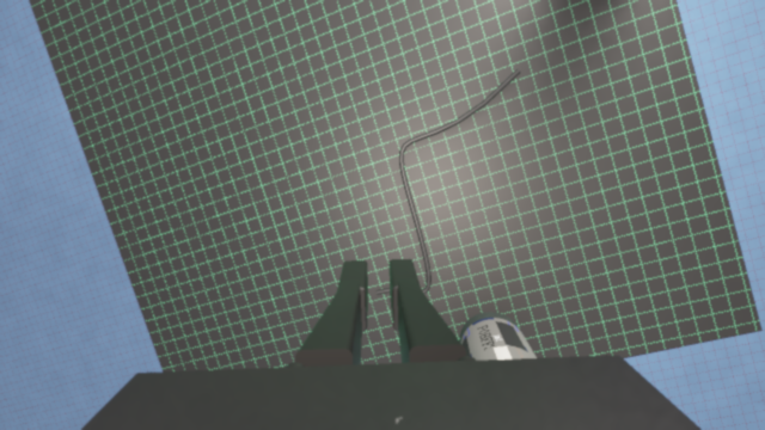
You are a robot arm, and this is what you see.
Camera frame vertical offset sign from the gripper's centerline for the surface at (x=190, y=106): Up
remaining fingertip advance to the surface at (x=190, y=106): 0.267 m
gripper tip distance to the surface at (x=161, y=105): 0.374 m
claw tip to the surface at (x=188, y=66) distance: 0.365 m
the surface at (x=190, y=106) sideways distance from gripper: Left: 0.205 m
